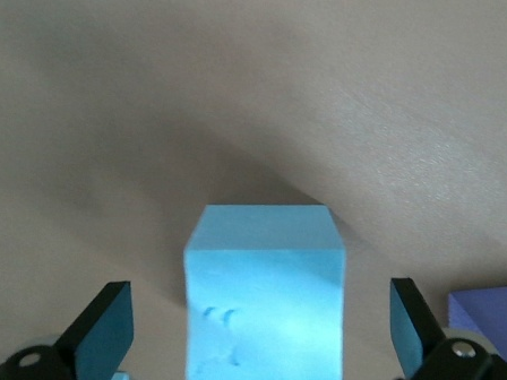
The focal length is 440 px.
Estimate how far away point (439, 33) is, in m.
0.21
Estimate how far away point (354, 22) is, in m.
0.21
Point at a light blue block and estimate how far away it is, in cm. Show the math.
Position in the image: (263, 265)
Opposite edges: (188, 301), (342, 301)
Apparent size = 342 - 188 = 154 px
Real size ≈ 5.6 cm
Distance from the camera = focal length * real size / apparent size = 440 * 5.6 / 154 = 16.0 cm
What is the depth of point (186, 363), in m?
0.22
